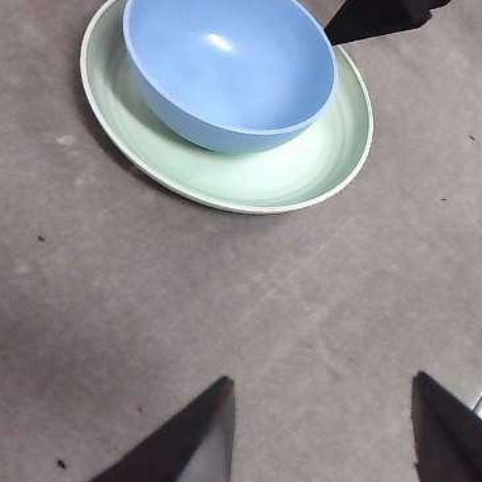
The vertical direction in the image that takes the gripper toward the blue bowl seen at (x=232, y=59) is up.
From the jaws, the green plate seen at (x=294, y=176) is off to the left as seen in the photo.
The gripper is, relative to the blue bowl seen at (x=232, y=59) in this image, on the right.
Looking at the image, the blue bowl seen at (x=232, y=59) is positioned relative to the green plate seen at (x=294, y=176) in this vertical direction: up.
